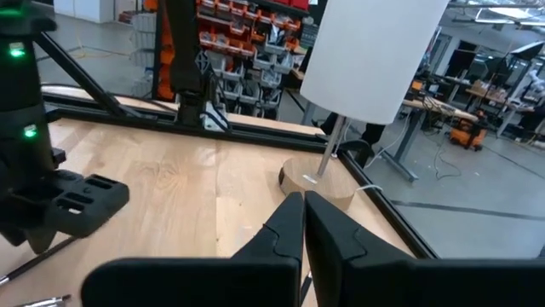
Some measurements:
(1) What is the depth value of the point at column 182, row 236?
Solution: 13.7 inches
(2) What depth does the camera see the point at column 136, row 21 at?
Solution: 88.5 inches
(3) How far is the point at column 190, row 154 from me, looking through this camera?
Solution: 20.8 inches
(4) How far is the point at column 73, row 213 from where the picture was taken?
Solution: 8.0 inches
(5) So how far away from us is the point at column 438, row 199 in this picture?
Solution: 97.1 inches
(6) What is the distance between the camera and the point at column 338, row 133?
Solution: 18.5 inches
